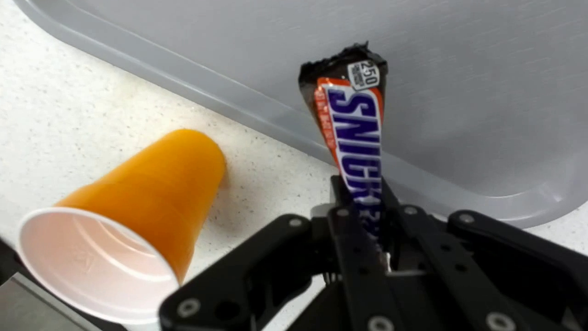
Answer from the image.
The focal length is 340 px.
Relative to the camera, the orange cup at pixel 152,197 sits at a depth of 18.5 cm.
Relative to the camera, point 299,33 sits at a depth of 21.0 cm.
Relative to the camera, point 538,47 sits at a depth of 19.2 cm.
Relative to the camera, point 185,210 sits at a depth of 20.2 cm.
